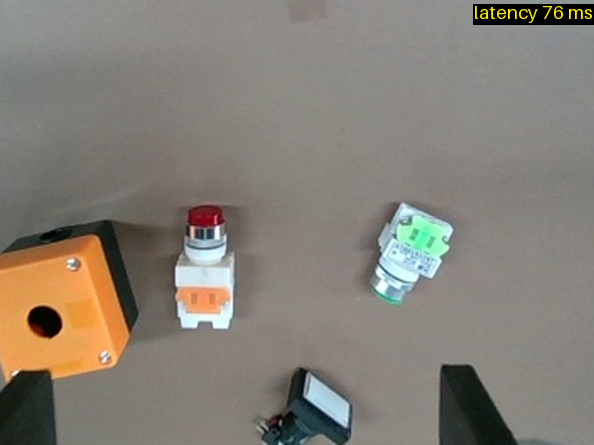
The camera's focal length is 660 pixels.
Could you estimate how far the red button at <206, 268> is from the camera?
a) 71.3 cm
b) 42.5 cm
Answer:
b) 42.5 cm
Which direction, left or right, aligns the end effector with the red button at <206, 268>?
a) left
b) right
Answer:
a) left
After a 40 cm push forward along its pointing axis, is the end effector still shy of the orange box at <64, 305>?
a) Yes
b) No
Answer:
b) No
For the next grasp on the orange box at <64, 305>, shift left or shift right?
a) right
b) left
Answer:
b) left
